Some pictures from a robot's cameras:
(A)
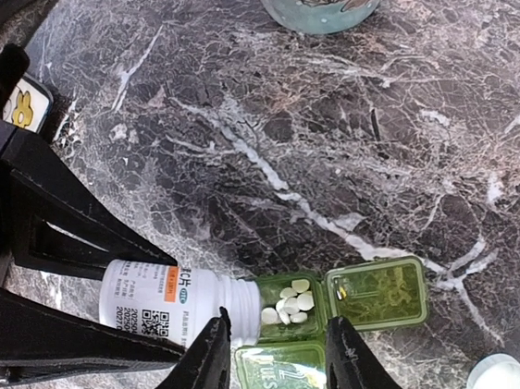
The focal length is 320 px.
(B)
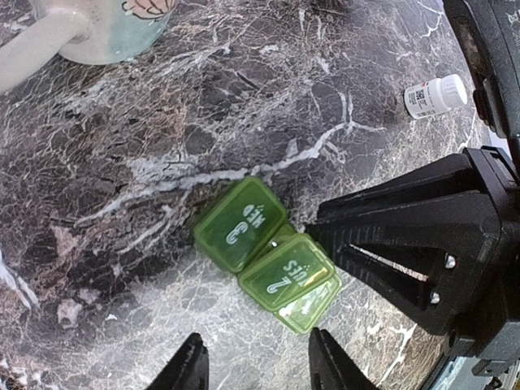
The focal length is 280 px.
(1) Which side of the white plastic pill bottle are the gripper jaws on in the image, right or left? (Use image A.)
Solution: Right
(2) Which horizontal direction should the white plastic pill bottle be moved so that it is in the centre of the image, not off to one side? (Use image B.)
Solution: Left
